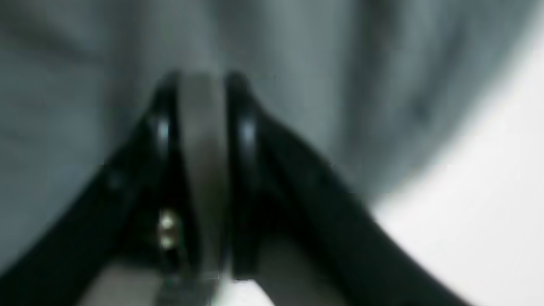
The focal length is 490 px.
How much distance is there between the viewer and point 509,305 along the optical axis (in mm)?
182

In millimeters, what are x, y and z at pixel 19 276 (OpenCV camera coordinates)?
(-32, 16, 60)

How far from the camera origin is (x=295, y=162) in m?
0.09

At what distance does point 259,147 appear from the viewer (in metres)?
0.09

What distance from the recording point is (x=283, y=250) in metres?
0.09

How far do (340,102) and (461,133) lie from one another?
0.136 feet

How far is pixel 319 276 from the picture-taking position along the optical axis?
0.232 feet

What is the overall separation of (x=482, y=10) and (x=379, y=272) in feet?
0.43

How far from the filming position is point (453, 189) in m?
0.17

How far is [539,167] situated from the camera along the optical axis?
17.7 centimetres

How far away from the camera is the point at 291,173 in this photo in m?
0.08

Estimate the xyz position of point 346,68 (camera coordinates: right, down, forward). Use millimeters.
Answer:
(23, -27, 160)

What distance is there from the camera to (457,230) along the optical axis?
17.1 cm

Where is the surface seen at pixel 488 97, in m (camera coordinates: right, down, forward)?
(0.070, -0.018, 0.168)
